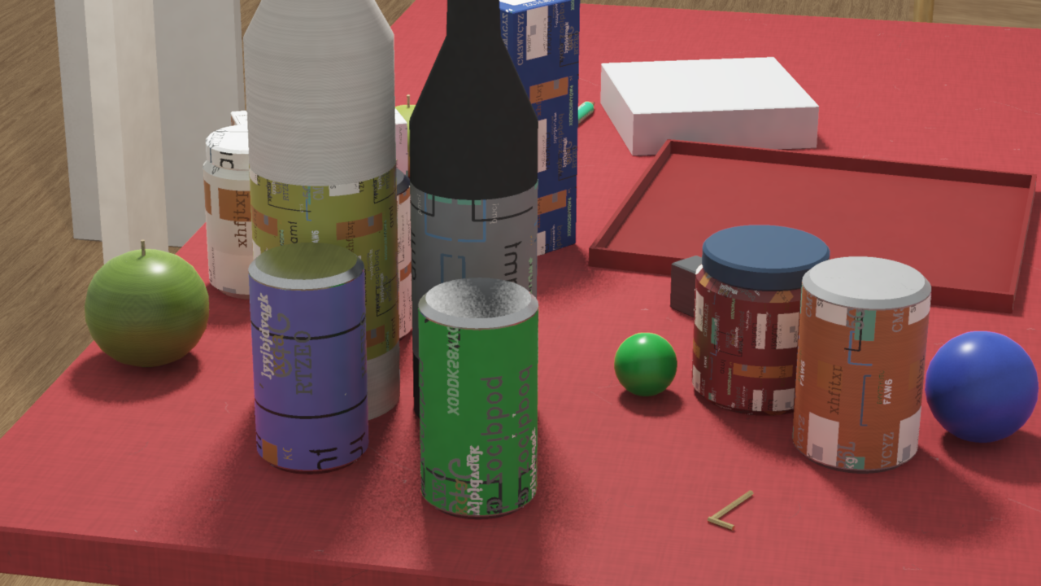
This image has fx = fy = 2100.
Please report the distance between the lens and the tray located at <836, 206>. Seen from the camera, the tray located at <836, 206> lies at a depth of 1.63 meters.
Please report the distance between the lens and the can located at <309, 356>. Seen from the camera, the can located at <309, 356> lies at a depth of 1.19 meters.
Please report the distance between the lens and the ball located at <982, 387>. Seen from the camera, the ball located at <982, 387> lies at a depth of 1.22 meters.
